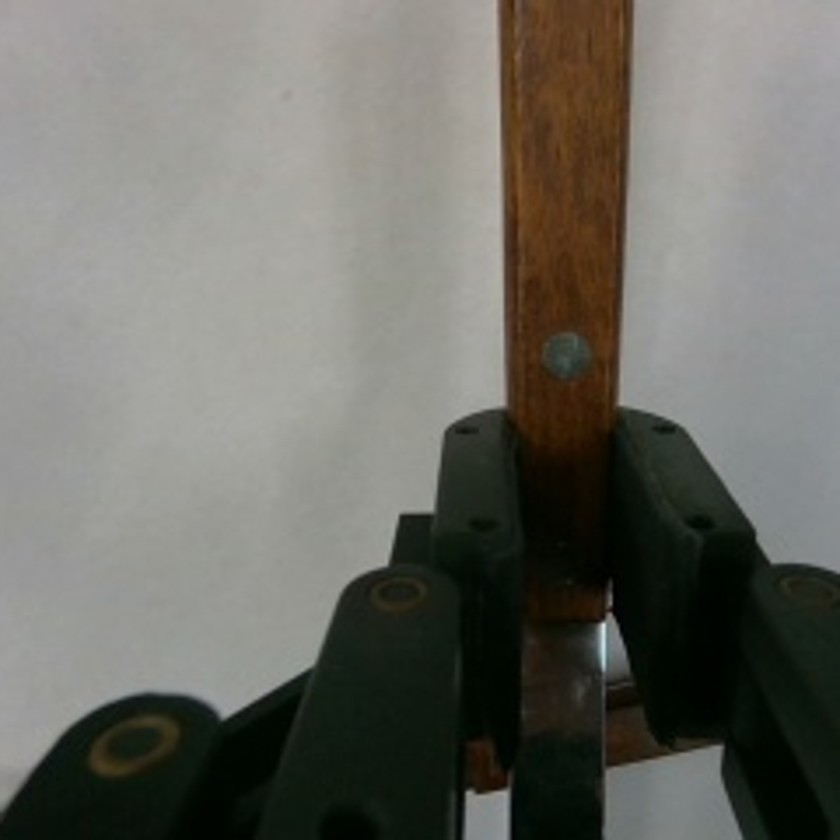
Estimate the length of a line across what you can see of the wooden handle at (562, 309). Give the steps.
Physical size ≈ 1.2 cm
Edges: (509, 309), (617, 309)
Size in the image = 617 - 509 = 108 px
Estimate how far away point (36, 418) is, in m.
0.131
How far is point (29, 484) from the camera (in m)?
0.132
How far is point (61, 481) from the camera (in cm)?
13.2
